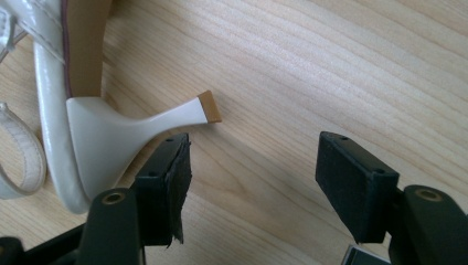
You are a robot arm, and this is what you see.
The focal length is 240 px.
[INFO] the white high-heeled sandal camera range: 8.5 centimetres
